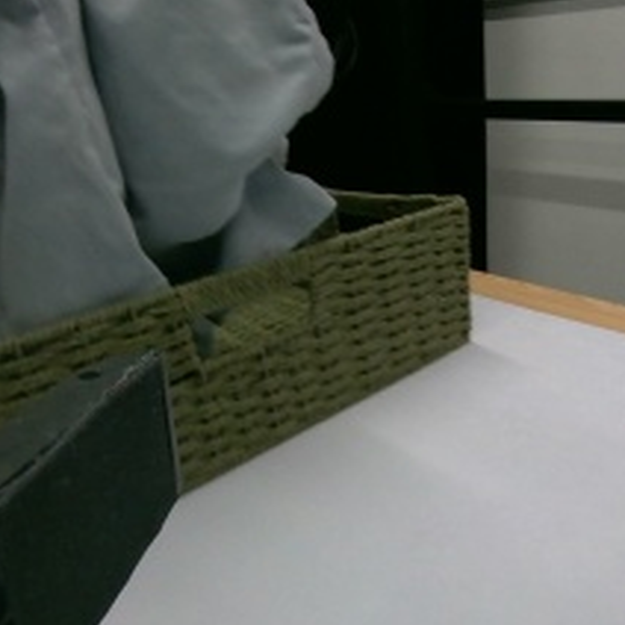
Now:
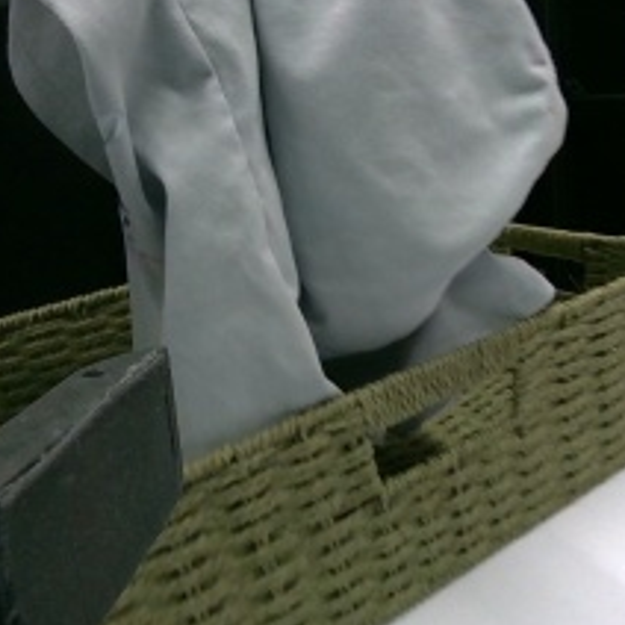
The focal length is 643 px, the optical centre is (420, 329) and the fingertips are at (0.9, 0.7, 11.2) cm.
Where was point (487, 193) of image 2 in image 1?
[266, 115]
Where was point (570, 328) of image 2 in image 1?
[354, 253]
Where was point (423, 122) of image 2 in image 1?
[212, 59]
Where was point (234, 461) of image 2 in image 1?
[77, 330]
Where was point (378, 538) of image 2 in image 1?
[200, 405]
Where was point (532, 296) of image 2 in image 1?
[317, 206]
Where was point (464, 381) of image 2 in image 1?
[265, 286]
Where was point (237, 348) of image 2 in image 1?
[66, 217]
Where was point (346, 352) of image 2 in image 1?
[167, 243]
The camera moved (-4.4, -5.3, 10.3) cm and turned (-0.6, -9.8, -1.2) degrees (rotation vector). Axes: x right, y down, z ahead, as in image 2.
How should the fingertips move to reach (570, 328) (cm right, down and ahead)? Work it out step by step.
In image 1: (354, 253)
Lens distortion: small
Without the rotation = (354, 253) rotated by (0.6, 9.8, 1.2) degrees = (466, 246)
Shift in x = 466 − 570 = -104 px
Pixels from centre = 466 − 420 = 46 px
Depth = (focal length × move right − pixels from centre × move ahead) / shift = (643 × (-4.4) − 46 × 10.3) / (-104) = (-2829.2 − 473.8) / (-104) = -3303 / (-104) = 31.8 cm
Right of the camera = (x − centre x) × depth / focal length = (570 − 420) × 31.8 / 643 = 7.4 cm
Down from the camera = (y − centre y) × depth / focal length = (328 − 329) × 31.8 / 643 = 0.0 cm
Offset = (right, down, depth) − fingertips = (7.4, 0.0, 31.8) − (0.9, 0.7, 11.2) = (6.5, -0.7, 20.6) cm
Between the fingers? no
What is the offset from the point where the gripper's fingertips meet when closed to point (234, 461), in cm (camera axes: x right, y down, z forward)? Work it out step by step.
In image 1: (77, 330)
Lens distortion: small
Without the rotation = (77, 330) rotated by (0.6, 9.8, 1.2) degrees = (208, 318)
Shift in y = 318 − 461 = -143 px
Pixels from centre = 318 − 329 = -11 px
Depth = (focal length × move down − pixels from centre × move ahead) / shift = (643 × (-5.3) − (-11) × 10.3) / (-143) = (-3407.9 − (-113.3)) / (-143) = -3294.6 / (-143) = 23.0 cm
Right of the camera = (x − centre x) × depth / focal length = (234 − 420) × 23.0 / 643 = -6.7 cm
Down from the camera = (y − centre y) × depth / focal length = (461 − 329) × 23.0 / 643 = 4.7 cm
Offset = (right, down, depth) − fingertips = (-6.7, 4.7, 23.0) − (0.9, 0.7, 11.2) = (-7.6, 4.0, 11.8) cm
Between the fingers? no
